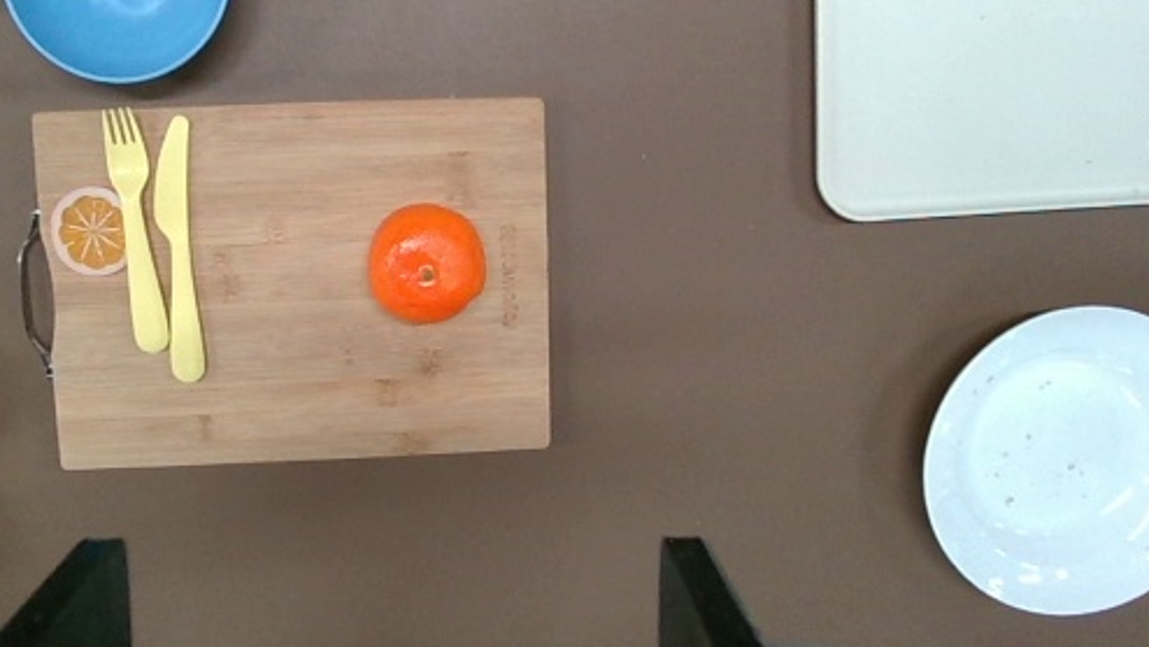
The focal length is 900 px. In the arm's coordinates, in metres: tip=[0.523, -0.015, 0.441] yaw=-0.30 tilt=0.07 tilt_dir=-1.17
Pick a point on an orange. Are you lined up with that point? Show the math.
Orange: at (429, 264)
Going straight down, the gripper lands at: (409, 233)
Offset right in the picture ≈ 0.011 m
Offset up in the picture ≈ -0.019 m
Picture right, in the arm's axes = (cos(yaw), sin(yaw)) = (cos(-0.30), sin(-0.30)) = (0.955, -0.296)
Picture up, in the arm's axes = (-sin(yaw), cos(yaw)) = (0.296, 0.955)
Move = offset right × picture right + offset up × picture up = 0.011 × (0.955, -0.296) + (-0.019) × (0.296, 0.955) = (0.005, -0.021) m
New position = tip + move = (0.523, -0.015) + (0.005, -0.021) = (0.528, -0.036) m
Length of the move = √(0.005² + (-0.021)²) = 0.022 m
Lined up (within 0.02 m)? 0.022 ≥ 0.02, so no
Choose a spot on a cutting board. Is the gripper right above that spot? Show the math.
Cutting board: at (319, 375)
Going straight down, the gripper lands at: (409, 233)
Offset right in the picture ≈ -0.062 m
Offset up in the picture ≈ -0.102 m
Picture right, in the arm's axes = (cos(yaw), sin(yaw)) = (cos(-0.30), sin(-0.30)) = (0.955, -0.296)
Picture up, in the arm's axes = (-sin(yaw), cos(yaw)) = (0.296, 0.955)
Move = offset right × picture right + offset up × picture up = -0.062 × (0.955, -0.296) + (-0.102) × (0.296, 0.955) = (-0.089, -0.079) m
New position = tip + move = (0.523, -0.015) + (-0.089, -0.079) = (0.434, -0.094) m
Length of the move = √((-0.089)² + (-0.079)²) = 0.119 m
Lined up (within 0.02 m)? 0.119 ≥ 0.02, so no
